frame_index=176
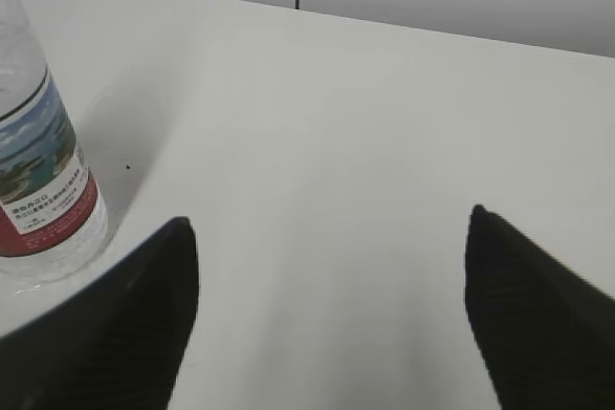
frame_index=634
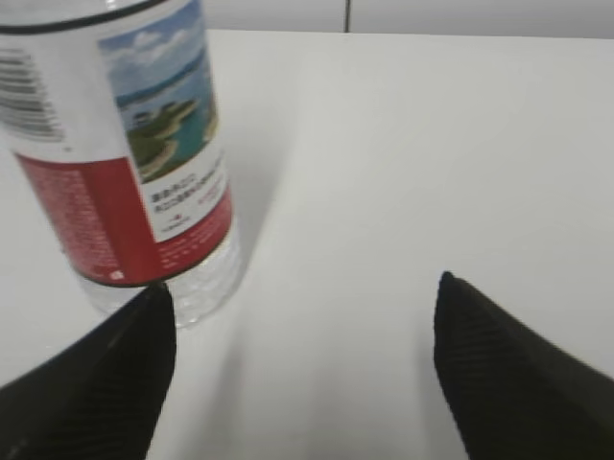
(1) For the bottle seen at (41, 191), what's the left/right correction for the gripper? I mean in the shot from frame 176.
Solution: Left by 13 cm.
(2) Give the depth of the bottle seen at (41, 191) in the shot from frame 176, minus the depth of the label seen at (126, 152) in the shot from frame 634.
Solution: 10 cm.
